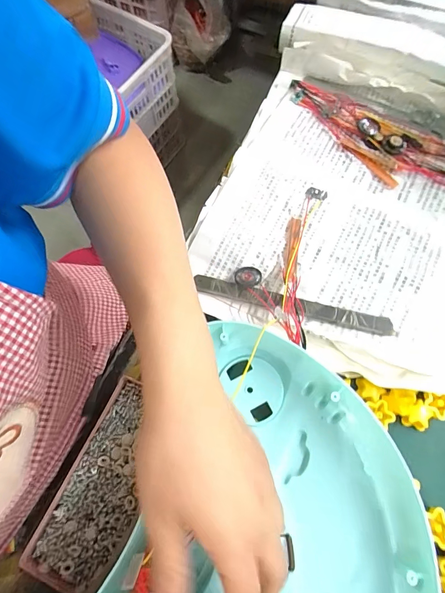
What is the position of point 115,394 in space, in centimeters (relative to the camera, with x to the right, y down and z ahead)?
(-9.9, 9.1, 31.2)

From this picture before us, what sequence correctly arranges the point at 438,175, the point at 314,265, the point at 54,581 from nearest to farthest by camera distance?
1. the point at 54,581
2. the point at 314,265
3. the point at 438,175

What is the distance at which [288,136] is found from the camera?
408 millimetres

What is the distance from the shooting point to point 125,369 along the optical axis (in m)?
0.323

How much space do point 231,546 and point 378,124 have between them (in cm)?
46.1

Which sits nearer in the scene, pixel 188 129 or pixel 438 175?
pixel 438 175

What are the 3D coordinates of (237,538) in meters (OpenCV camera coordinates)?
(0.007, 0.114, 0.159)

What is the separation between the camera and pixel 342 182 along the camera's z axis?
15.47 inches

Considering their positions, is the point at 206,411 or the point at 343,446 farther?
the point at 343,446

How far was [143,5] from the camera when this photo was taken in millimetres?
1239

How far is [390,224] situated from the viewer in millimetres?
362

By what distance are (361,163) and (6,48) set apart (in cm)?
36.4

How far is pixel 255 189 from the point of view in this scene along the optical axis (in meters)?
0.379

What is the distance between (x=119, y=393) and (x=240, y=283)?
15.7 centimetres

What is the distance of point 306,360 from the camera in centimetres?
25.7

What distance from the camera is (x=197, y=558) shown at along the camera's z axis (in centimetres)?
25.9

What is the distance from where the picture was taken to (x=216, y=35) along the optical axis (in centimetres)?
131.8

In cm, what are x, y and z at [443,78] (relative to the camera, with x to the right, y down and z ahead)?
(27.1, -26.8, 41.3)

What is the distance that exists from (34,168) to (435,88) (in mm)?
476

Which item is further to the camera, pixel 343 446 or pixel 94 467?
pixel 94 467

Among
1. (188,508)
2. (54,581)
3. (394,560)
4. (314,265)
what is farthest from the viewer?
(314,265)

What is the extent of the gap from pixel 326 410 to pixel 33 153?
255 millimetres

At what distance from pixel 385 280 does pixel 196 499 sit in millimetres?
280
